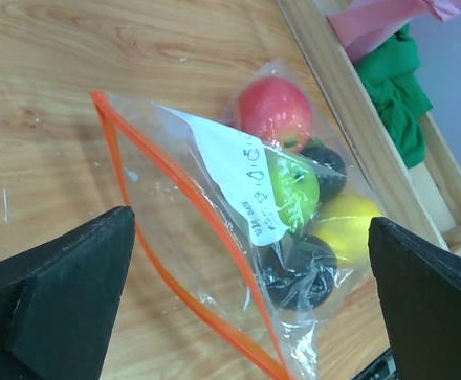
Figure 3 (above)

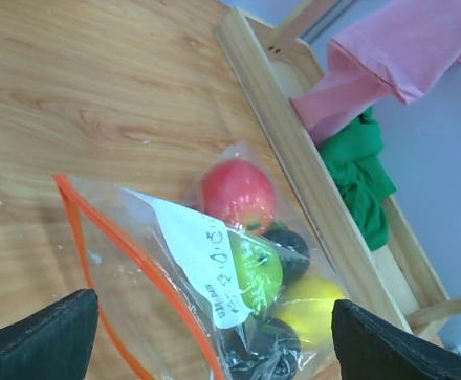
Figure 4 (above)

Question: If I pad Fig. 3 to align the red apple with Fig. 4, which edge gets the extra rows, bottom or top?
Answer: Top

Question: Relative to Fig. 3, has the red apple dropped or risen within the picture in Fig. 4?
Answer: Dropped

